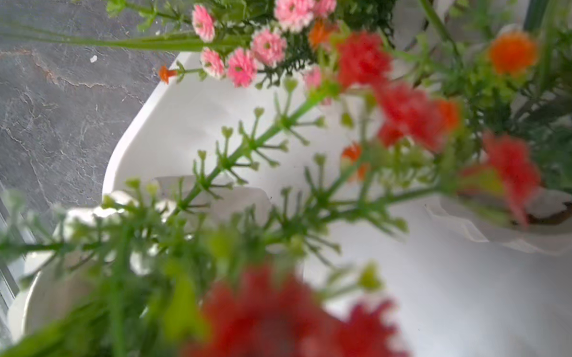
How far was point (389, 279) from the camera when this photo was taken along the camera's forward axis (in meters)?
0.220

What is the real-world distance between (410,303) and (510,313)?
5.2 cm

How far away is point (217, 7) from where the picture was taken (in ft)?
0.336

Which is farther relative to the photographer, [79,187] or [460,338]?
[79,187]

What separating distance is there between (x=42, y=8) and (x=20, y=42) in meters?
0.042

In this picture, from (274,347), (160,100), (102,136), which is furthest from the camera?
(102,136)

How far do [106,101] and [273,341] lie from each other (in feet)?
0.941

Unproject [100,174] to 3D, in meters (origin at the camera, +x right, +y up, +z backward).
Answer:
(-0.166, 0.004, -0.274)

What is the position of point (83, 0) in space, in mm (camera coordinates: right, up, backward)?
(-201, 165, -286)

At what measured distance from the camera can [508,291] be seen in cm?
20.5

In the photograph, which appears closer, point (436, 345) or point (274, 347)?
point (274, 347)

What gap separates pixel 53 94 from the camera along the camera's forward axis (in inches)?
11.38

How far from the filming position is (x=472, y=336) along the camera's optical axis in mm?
208

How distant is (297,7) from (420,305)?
0.627 feet

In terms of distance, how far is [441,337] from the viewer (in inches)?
8.33

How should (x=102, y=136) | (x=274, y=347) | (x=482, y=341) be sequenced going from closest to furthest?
(x=274, y=347)
(x=482, y=341)
(x=102, y=136)

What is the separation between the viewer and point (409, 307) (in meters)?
0.216

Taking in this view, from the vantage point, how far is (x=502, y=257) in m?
0.206

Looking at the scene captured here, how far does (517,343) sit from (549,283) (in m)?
0.036

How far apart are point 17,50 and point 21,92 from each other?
46 millimetres

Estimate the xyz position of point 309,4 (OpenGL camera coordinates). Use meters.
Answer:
(0.006, 0.043, -0.082)

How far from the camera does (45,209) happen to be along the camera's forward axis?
0.936 feet
